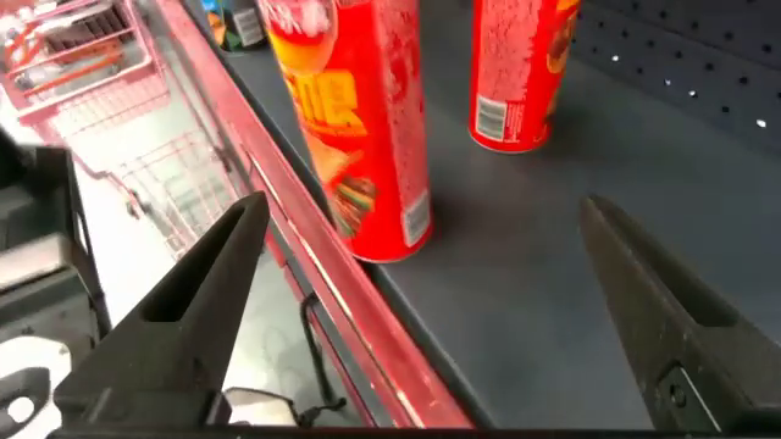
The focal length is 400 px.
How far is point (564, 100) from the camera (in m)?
0.352
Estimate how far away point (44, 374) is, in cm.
37.1
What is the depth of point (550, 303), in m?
0.231
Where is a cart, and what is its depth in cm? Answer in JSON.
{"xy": [90, 103], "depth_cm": 92.5}
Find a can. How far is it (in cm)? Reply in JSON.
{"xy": [525, 28], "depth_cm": 24.5}
